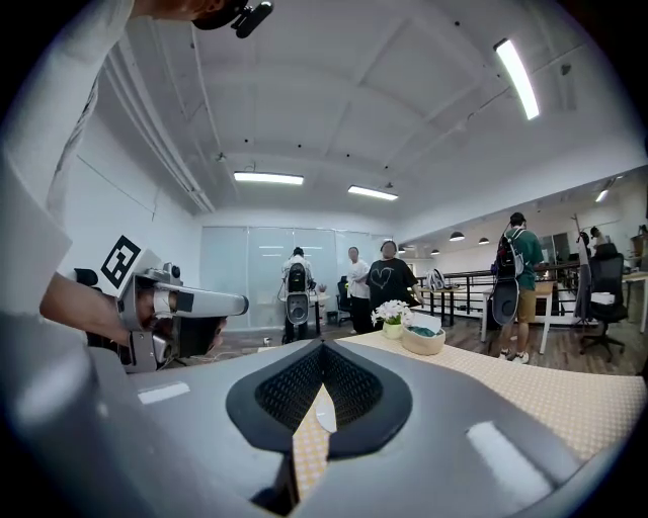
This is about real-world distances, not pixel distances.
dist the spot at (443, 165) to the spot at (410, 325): 4.17 metres
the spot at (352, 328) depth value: 3.04 metres
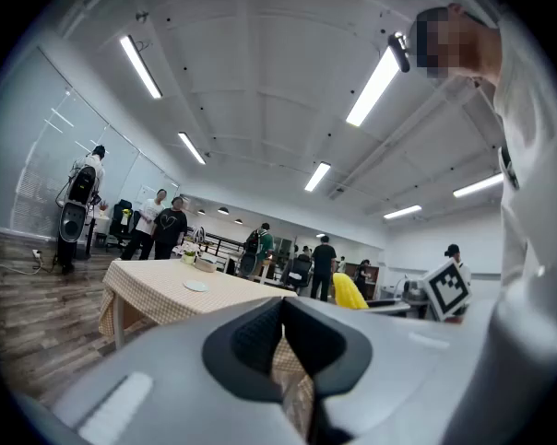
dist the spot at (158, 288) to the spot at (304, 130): 3.48 metres
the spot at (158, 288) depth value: 0.51 metres
